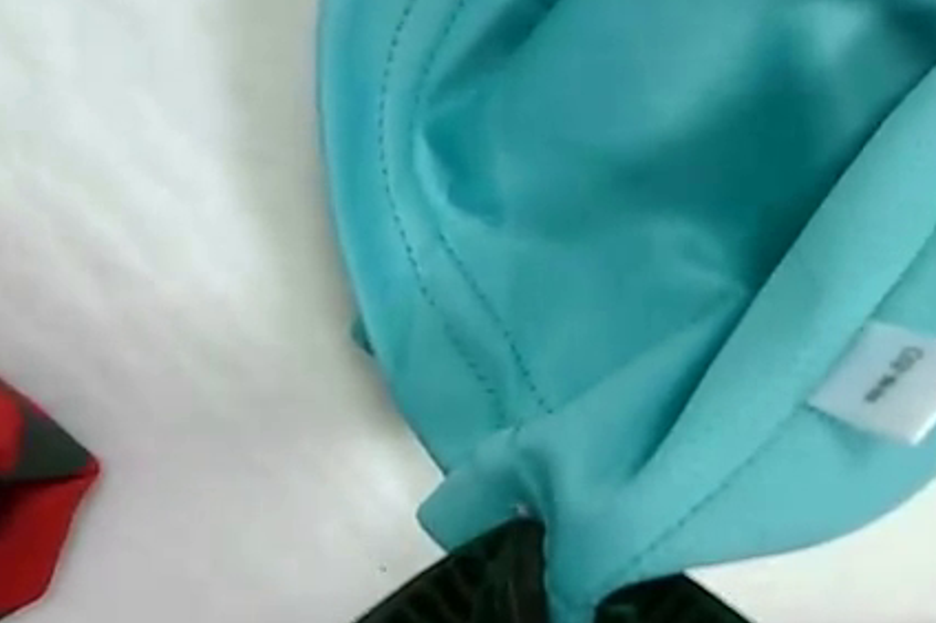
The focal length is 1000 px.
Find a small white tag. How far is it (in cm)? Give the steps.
Position in the image: (892, 370)
Edges: (864, 430), (934, 336)
Size in pixels = sqrt((934 - 864)^2 + (430 - 336)^2) = 117 px
True size: about 1.7 cm
Depth = focal length * true size / size in pixels = 1000 * 1.7 / 117 = 14.5 cm
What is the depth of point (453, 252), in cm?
14.6
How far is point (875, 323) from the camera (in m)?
0.145
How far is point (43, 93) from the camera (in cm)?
14.1
